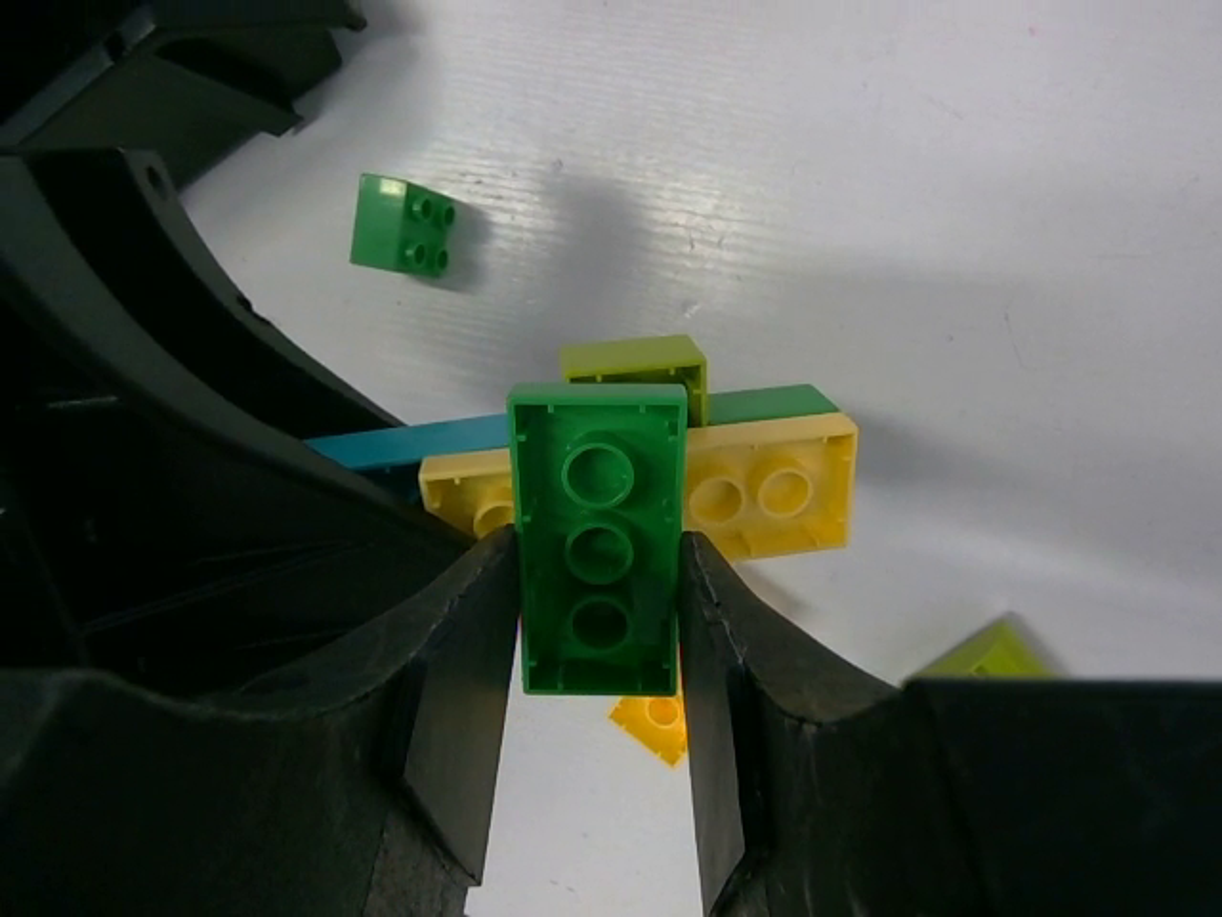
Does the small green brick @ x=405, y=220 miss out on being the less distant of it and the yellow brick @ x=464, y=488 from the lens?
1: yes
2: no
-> 1: yes
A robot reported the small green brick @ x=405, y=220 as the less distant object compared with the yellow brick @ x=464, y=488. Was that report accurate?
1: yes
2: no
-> 2: no
